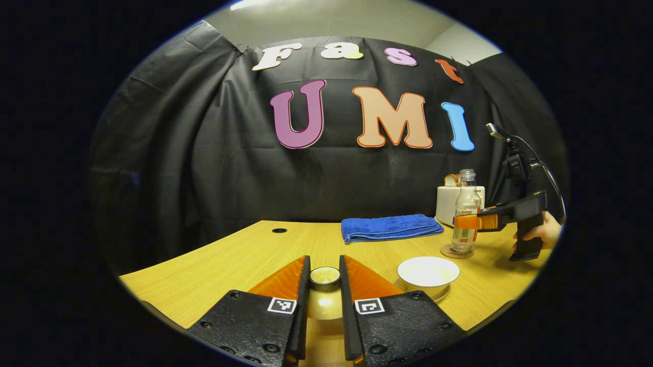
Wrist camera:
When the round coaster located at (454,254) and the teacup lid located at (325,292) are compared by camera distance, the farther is the round coaster.
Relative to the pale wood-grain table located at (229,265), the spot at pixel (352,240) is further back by 7.3 in.
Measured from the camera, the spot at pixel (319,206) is 25.7 in away.
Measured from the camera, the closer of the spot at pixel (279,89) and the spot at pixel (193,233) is the spot at pixel (193,233).
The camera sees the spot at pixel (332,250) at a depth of 15.1 in.
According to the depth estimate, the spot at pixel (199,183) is 20.7 in from the camera.
